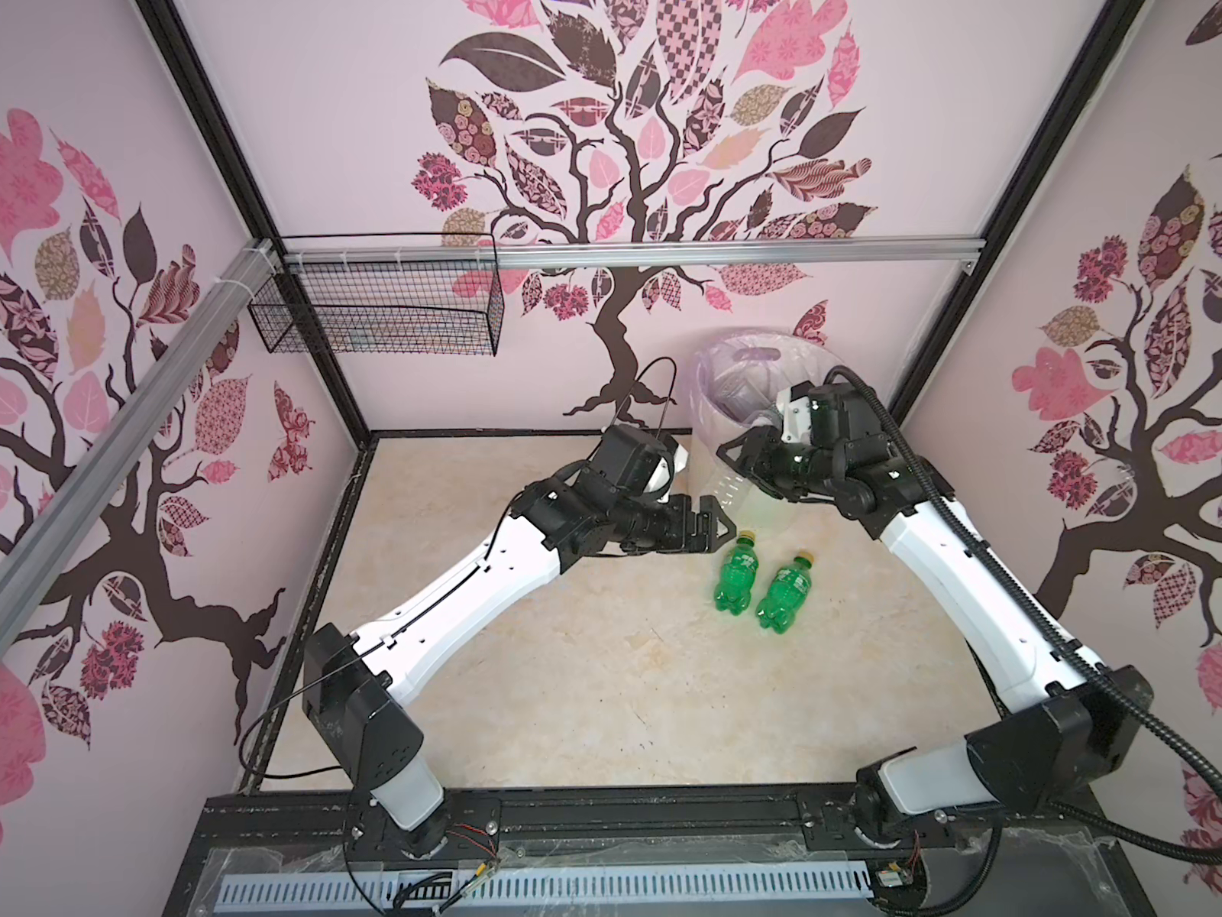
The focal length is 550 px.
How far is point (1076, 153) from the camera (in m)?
0.799
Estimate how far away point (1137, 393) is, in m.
0.699
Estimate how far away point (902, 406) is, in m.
1.202
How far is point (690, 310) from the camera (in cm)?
106.4
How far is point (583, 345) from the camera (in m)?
1.127
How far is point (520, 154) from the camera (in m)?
0.841
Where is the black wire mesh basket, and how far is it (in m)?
(426, 285), 0.950 m
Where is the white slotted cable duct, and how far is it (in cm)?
(594, 886), 71.1 cm
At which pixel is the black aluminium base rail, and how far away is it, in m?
(1079, 834), 0.741 m
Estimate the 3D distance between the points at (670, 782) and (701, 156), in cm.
93.2
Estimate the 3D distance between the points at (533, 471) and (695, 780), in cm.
64.7
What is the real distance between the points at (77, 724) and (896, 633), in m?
1.116
